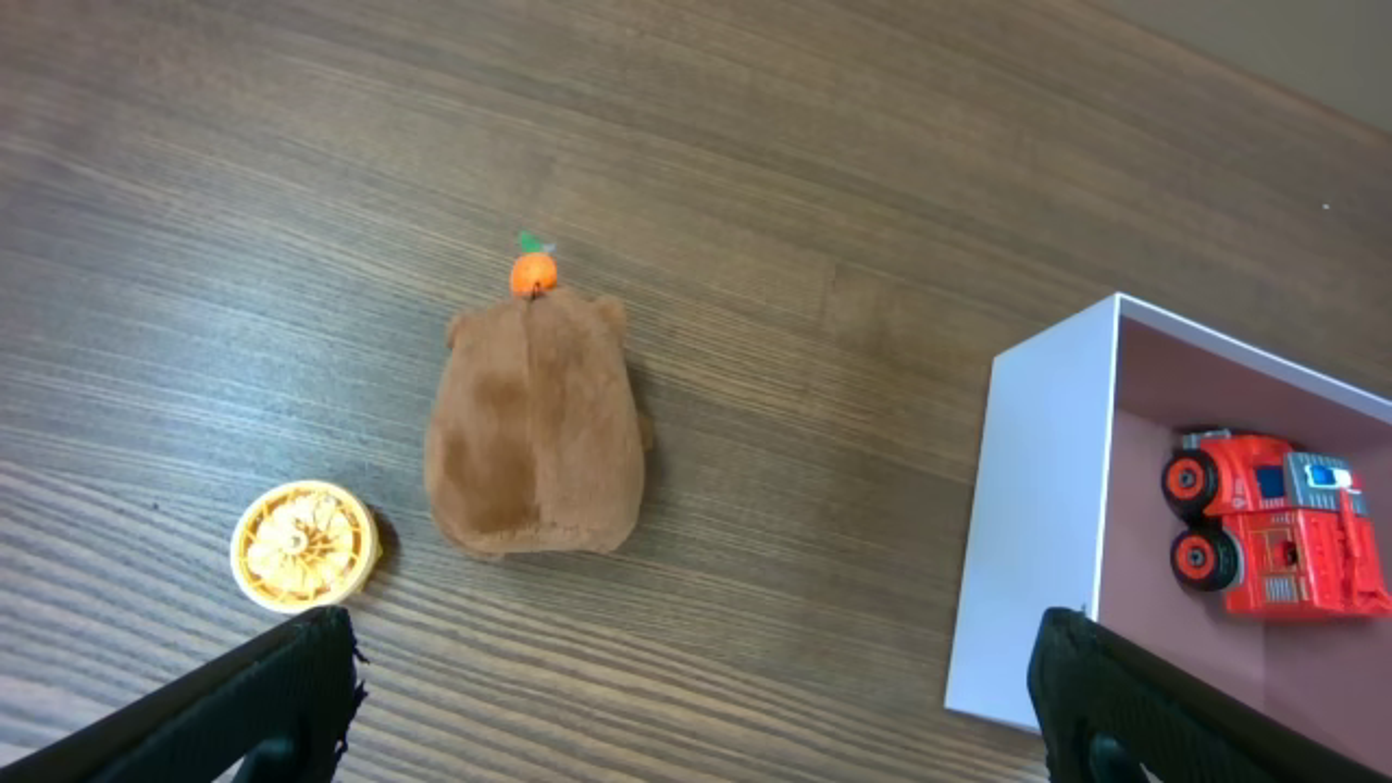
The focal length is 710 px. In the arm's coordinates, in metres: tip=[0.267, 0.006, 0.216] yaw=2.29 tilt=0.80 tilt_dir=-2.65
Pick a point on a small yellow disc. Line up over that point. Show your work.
Small yellow disc: pixel (307, 551)
Going straight down, the gripper lands at: (577, 627)
Error right in the image ≈ -0.106 m
Error up in the image ≈ 0.028 m
Image right, in the arm's axes = (cos(yaw), sin(yaw)) = (cos(2.29), sin(2.29)) = (-0.659, 0.752)
Image up, in the arm's axes = (-sin(yaw), cos(yaw)) = (-0.752, -0.659)
Move = error right * image right + error up * image up = -0.106 * (-0.659, 0.752) + 0.028 * (-0.752, -0.659) = (0.049, -0.098) m
New position = tip + move = (0.267, 0.006) + (0.049, -0.098) = (0.316, -0.092) m
Distance to move = sqrt(0.049^2 + (-0.098)^2) = 0.110 m
Lined up before moving (within 0.02 m)? 0.110 >= 0.02, so no
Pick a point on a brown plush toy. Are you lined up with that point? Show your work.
Brown plush toy: pixel (533, 436)
Going straight down, the gripper lands at: (577, 627)
Error right in the image ≈ -0.023 m
Error up in the image ≈ 0.066 m
Image right, in the arm's axes = (cos(yaw), sin(yaw)) = (cos(2.29), sin(2.29)) = (-0.659, 0.752)
Image up, in the arm's axes = (-sin(yaw), cos(yaw)) = (-0.752, -0.659)
Move = error right * image right + error up * image up = -0.023 * (-0.659, 0.752) + 0.066 * (-0.752, -0.659) = (-0.034, -0.061) m
New position = tip + move = (0.267, 0.006) + (-0.034, -0.061) = (0.233, -0.055) m
Distance to move = sqrt((-0.034)^2 + (-0.061)^2) = 0.070 m
Lined up (within 0.02 m)? 0.070 >= 0.02, so no
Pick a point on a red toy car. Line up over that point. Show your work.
Red toy car: pixel (1277, 547)
Going straight down, the gripper lands at: (577, 627)
Error right in the image ≈ 0.333 m
Error up in the image ≈ 0.038 m
Image right, in the arm's axes = (cos(yaw), sin(yaw)) = (cos(2.29), sin(2.29)) = (-0.659, 0.752)
Image up, in the arm's axes = (-sin(yaw), cos(yaw)) = (-0.752, -0.659)
Move = error right * image right + error up * image up = 0.333 * (-0.659, 0.752) + 0.038 * (-0.752, -0.659) = (-0.248, 0.225) m
New position = tip + move = (0.267, 0.006) + (-0.248, 0.225) = (0.019, 0.231) m
Distance to move = sqrt((-0.248)^2 + 0.225^2) = 0.335 m
Lined up before moving (within 0.02 m)? 0.335 >= 0.02, so no
